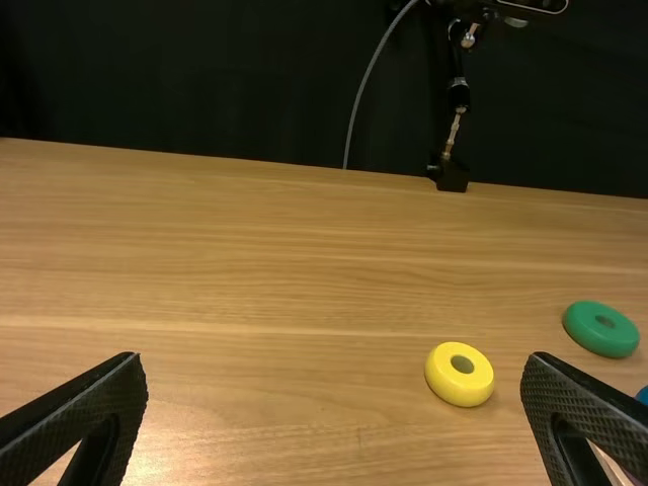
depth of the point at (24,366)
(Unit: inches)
About 10.0 inches.
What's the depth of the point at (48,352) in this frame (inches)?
About 10.4 inches.
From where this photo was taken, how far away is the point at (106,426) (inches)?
About 2.7 inches.
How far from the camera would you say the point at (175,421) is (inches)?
About 9.3 inches.
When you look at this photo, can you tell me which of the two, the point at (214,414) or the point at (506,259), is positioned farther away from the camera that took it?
The point at (506,259).
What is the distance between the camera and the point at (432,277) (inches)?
About 15.8 inches.
